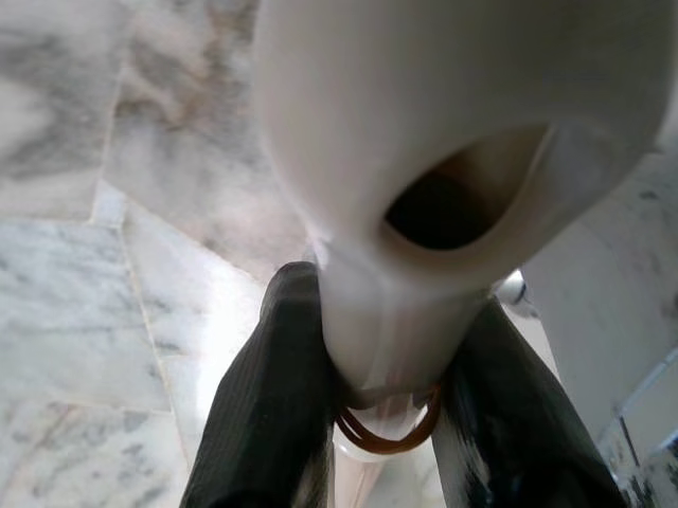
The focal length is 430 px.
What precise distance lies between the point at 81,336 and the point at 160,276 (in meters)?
0.195

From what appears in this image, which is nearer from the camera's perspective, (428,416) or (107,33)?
(428,416)

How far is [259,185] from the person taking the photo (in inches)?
24.73

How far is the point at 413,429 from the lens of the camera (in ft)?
0.248

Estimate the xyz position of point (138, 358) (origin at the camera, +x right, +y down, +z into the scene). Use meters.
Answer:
(-0.348, 0.180, 0.734)

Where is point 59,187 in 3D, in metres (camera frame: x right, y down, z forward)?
(-0.432, -0.099, 0.658)

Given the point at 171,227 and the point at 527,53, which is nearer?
the point at 527,53

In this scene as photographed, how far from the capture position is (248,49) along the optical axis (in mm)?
582

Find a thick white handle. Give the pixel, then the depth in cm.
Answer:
(423,159), 5.5 cm

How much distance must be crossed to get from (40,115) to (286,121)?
73.6 centimetres

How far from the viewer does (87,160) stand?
2.102 feet

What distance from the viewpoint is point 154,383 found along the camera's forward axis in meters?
0.744

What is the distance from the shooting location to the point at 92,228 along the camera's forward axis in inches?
26.47

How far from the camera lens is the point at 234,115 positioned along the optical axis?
0.604 m

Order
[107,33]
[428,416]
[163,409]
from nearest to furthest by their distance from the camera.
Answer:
[428,416]
[107,33]
[163,409]

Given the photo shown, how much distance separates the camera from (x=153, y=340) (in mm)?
721

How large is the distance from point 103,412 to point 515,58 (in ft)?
2.980

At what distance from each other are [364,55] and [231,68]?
1.979 feet
